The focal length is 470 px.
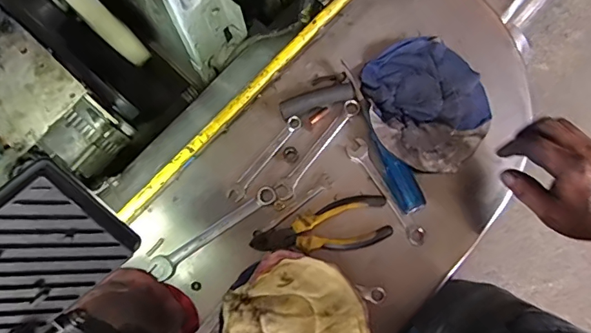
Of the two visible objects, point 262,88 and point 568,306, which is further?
point 568,306

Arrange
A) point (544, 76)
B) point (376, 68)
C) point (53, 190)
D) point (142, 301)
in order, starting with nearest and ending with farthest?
point (53, 190) < point (142, 301) < point (376, 68) < point (544, 76)

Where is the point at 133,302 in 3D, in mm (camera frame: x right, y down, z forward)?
(-181, 152, 523)

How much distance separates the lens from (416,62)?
0.579 m

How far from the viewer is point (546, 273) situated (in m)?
1.306

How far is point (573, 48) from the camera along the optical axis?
4.836 ft

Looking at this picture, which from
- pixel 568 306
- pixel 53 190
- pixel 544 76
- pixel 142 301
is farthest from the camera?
pixel 544 76

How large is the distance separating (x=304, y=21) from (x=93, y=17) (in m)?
0.454

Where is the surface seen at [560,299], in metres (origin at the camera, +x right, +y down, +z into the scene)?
(0.742, 0.371, 1.312)

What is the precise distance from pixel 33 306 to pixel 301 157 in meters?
0.317

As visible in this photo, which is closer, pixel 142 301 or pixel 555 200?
pixel 555 200

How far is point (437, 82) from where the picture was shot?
57.3 centimetres

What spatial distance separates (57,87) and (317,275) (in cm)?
51.0

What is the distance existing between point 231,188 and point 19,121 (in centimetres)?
40.8

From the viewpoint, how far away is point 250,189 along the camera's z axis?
1.827ft

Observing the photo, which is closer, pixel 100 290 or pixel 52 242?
pixel 52 242

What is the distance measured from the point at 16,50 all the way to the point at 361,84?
22.23 inches

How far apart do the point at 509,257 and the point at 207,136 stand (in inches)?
42.85

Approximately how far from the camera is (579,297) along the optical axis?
4.220ft

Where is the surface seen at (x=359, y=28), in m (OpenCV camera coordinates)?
(0.083, -0.180, 0.613)

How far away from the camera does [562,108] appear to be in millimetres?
1459

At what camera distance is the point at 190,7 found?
77.4cm

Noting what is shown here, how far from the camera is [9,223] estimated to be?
12.97 inches
